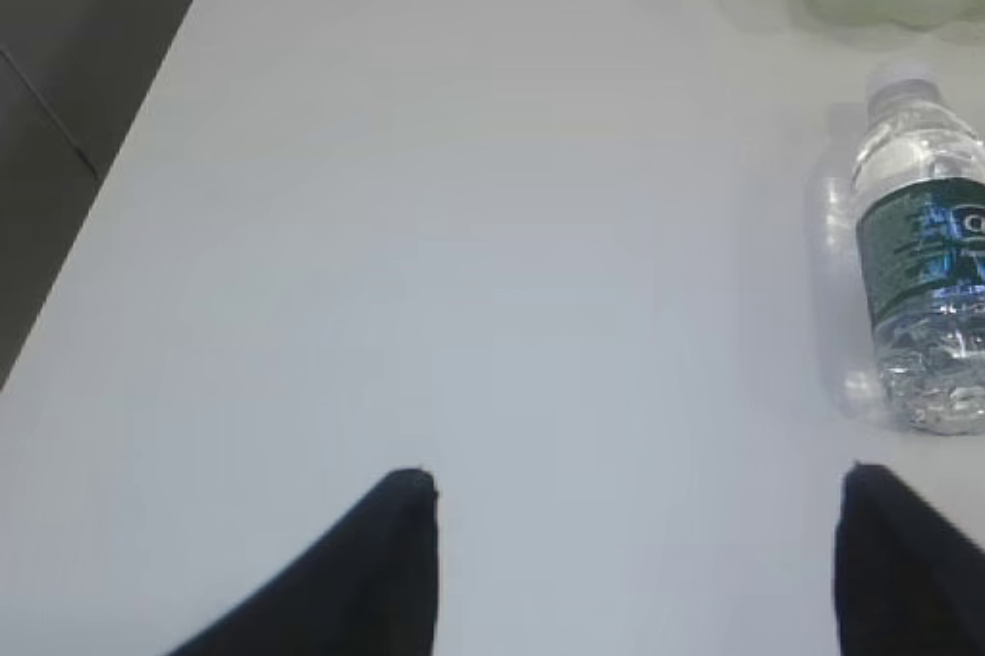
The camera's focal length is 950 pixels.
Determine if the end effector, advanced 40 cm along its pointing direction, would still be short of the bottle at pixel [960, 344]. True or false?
False

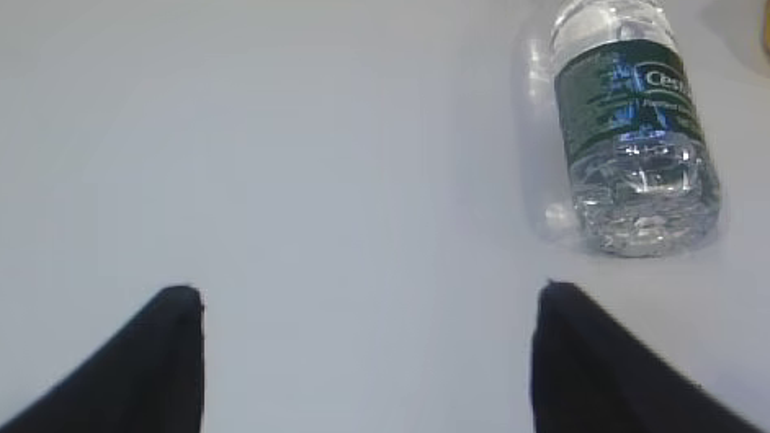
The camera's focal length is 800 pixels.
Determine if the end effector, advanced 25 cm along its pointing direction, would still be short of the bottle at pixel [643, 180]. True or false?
False

